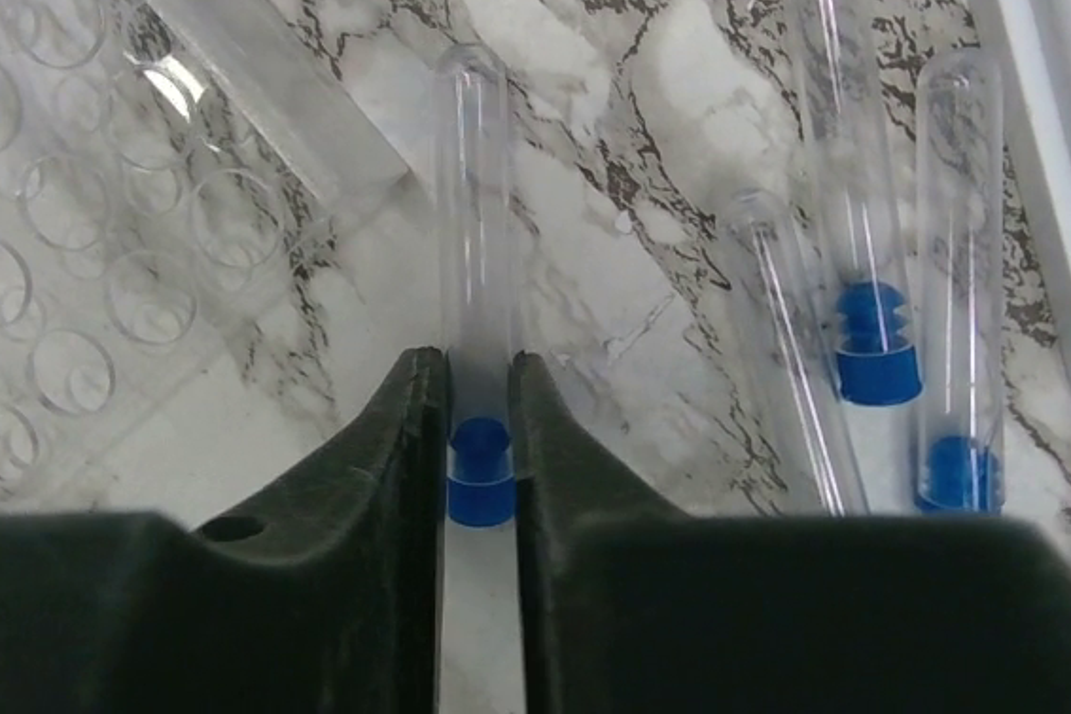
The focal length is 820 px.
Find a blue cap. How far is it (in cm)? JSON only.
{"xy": [479, 466], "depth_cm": 14.5}
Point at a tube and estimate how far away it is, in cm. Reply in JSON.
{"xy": [958, 410], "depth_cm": 14.4}
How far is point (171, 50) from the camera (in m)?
0.148
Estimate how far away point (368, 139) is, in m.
0.148
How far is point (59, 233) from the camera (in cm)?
15.7
